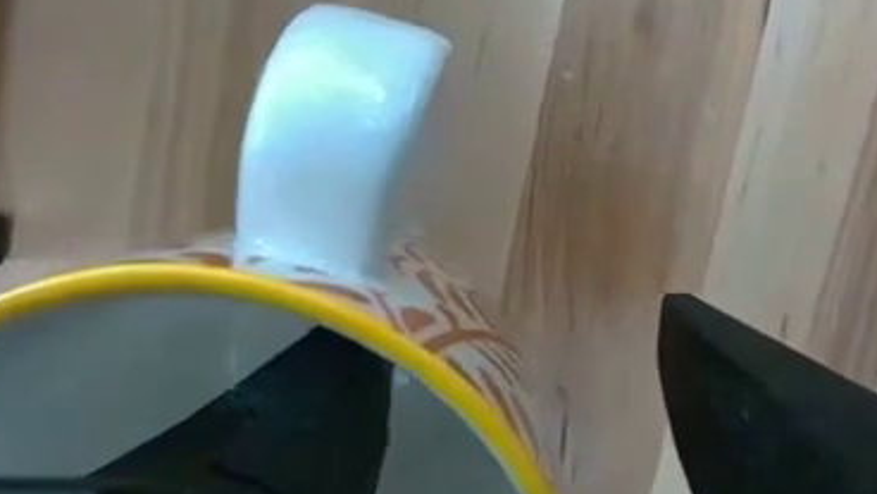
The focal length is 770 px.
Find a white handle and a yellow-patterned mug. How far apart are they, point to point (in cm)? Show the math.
White handle: pixel (353, 65), depth: about 8.0 cm
Yellow-patterned mug: pixel (72, 366), depth: about 9.1 cm
Offset in the image plane: about 4.8 cm
Depth offset = 9.1 - 8.0 = 1.1 cm
Total distance = sqrt(offset in the image plane^2 + depth offset^2) = sqrt(4.8^2 + 1.1^2) = 4.9 cm
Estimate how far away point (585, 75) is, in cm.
17.1
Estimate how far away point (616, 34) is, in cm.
17.0
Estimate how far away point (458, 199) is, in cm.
17.5
